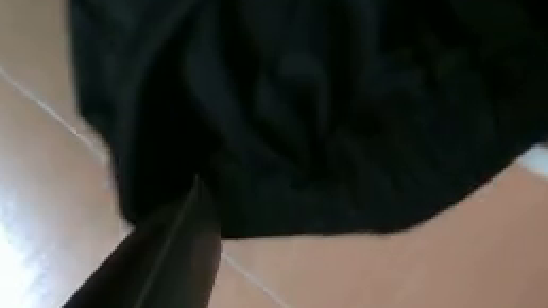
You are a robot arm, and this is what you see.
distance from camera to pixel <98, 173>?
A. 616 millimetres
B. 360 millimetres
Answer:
A
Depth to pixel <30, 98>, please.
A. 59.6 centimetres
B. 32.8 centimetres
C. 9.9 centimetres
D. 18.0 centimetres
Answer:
A
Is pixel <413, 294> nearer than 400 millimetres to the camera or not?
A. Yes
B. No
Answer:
B
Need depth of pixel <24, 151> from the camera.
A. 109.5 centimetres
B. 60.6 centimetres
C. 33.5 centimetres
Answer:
B
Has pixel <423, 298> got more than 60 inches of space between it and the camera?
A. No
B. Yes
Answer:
A
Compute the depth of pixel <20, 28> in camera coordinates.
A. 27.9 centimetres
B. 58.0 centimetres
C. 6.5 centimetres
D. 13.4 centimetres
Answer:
B
